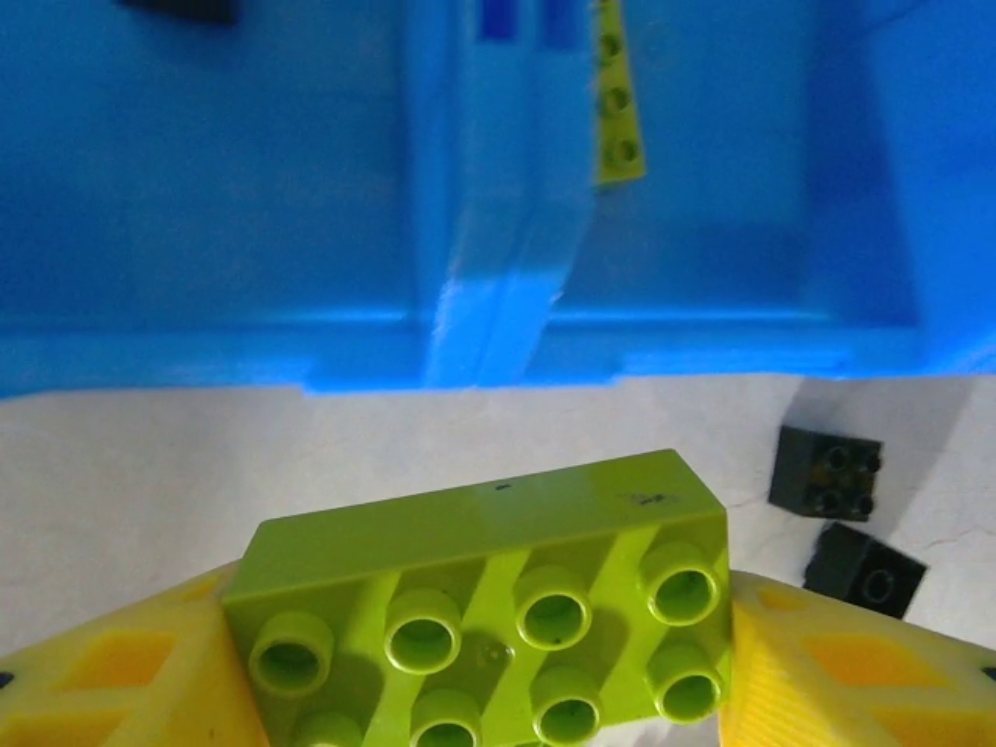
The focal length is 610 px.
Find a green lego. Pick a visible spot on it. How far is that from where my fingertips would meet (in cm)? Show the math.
Where the fingertips would meet: pixel (494, 606), depth ≈ 9.3 cm
Green lego: pixel (548, 607), depth ≈ 7.6 cm
Forward = object depth - fingertip depth = 7.6 - 9.3 = -1.7 cm
Right of the fingertips ≈ 0.7 cm
Down from the fingertips ≈ -0.6 cm
Straight-line distance = sqrt(forward^2 + right^2 + down^2) = sqrt((-1.7)^2 + 0.7^2 + (-0.6)^2) = 1.9 cm
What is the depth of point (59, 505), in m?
0.188
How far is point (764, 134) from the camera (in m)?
0.223
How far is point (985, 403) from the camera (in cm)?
26.3
